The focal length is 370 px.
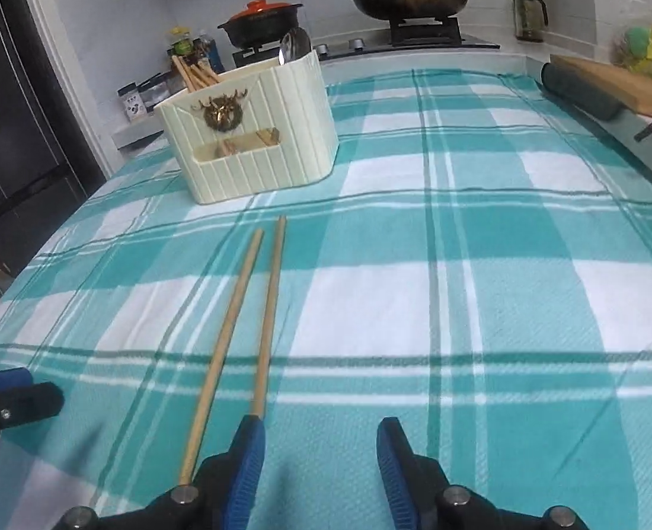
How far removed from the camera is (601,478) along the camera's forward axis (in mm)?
99

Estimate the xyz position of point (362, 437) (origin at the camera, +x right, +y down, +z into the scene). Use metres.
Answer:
(0.016, 0.074, 0.146)

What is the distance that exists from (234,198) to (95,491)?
11.67 inches

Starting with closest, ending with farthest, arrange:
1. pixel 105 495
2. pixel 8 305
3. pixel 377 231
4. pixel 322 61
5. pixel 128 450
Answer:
pixel 105 495 → pixel 128 450 → pixel 377 231 → pixel 8 305 → pixel 322 61

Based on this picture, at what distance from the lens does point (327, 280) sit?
0.233 meters

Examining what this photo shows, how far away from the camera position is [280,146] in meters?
0.326

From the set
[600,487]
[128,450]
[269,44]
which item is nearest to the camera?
[600,487]

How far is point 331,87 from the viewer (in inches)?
26.95

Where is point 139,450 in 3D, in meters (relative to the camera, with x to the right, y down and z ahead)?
(-0.101, 0.096, 0.159)

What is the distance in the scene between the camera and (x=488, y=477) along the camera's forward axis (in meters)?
0.117

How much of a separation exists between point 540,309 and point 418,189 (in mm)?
155

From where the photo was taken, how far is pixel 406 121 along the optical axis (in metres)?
0.450

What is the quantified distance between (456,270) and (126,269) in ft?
0.952

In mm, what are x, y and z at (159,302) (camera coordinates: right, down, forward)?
(-127, 25, 259)

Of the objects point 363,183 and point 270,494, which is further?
point 363,183

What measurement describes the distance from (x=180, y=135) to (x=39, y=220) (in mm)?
1078

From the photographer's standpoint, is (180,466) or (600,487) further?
(180,466)

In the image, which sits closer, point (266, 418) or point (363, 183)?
point (266, 418)

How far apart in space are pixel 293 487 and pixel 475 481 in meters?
0.077

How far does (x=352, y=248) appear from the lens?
25.4 centimetres

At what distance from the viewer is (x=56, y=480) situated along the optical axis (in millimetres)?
147

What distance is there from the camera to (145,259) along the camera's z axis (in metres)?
0.319

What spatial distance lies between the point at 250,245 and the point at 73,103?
0.823 meters
